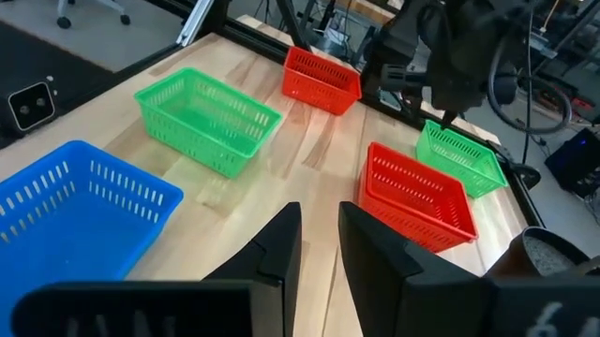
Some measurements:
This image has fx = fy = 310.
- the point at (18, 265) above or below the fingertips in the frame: Below
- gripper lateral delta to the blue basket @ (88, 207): Left by 20.9 centimetres
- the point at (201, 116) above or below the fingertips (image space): Above
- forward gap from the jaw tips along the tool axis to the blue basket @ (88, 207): 16.1 centimetres
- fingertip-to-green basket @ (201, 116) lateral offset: Left by 15.1 centimetres
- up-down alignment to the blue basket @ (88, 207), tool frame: Down by 7.9 centimetres
